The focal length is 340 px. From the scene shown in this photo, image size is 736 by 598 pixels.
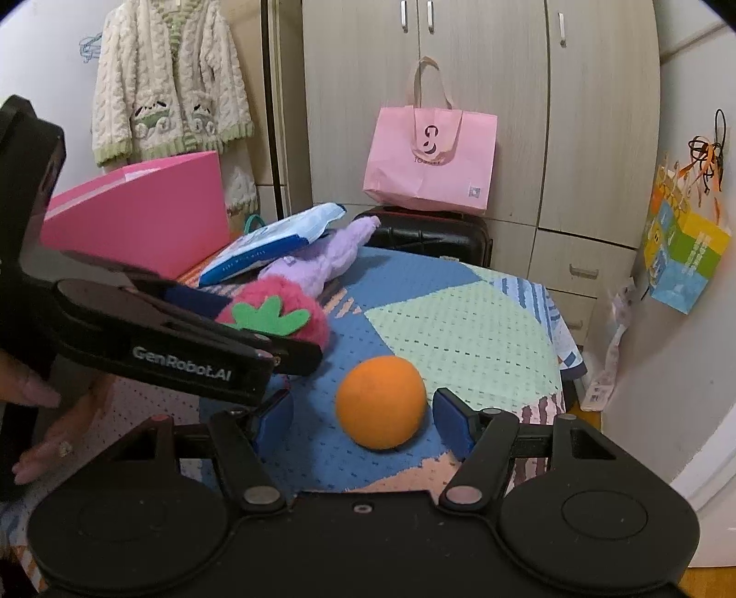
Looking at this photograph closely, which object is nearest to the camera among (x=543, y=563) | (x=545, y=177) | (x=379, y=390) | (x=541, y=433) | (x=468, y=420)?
(x=543, y=563)

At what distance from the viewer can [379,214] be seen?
2.797 ft

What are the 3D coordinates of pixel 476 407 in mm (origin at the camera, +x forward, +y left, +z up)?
(171, -61, -46)

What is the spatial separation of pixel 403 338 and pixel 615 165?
2.996 feet

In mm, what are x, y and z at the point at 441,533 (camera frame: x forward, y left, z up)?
(46, -13, -34)

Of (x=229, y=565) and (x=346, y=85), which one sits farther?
(x=346, y=85)

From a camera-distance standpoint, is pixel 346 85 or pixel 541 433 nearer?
pixel 541 433

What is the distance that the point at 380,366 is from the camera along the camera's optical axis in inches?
5.83

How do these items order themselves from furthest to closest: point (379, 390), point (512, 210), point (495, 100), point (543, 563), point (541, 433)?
1. point (512, 210)
2. point (495, 100)
3. point (379, 390)
4. point (541, 433)
5. point (543, 563)

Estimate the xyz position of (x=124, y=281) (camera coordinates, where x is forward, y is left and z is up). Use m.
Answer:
(0.140, 0.118, 0.019)

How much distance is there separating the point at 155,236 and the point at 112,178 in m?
0.225

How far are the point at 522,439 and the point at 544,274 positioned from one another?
1004mm

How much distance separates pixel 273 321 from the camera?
18.0 centimetres

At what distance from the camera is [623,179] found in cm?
68.4

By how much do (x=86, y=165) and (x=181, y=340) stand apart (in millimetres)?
1668

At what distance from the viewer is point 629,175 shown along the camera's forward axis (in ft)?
2.198

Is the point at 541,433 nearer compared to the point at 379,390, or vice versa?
the point at 541,433

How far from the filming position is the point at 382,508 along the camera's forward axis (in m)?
0.054

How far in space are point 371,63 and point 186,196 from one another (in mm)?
783

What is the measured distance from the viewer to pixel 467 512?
51 mm

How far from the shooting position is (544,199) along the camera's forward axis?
814 mm

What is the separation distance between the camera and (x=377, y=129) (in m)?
0.801

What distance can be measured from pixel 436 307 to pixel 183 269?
9.73 inches
